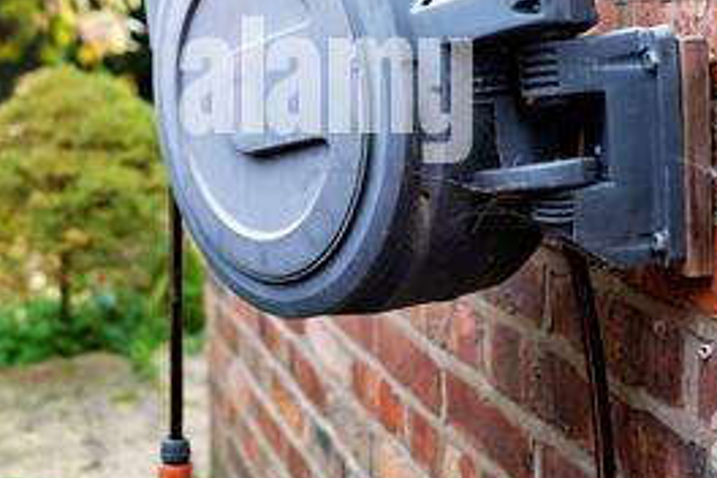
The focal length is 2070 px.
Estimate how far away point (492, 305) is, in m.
1.866
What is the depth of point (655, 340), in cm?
158.5
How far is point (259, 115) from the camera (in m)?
1.601
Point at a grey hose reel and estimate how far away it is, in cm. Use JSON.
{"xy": [433, 4], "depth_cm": 147.6}
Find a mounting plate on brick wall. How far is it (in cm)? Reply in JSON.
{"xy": [696, 156], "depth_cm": 148.4}
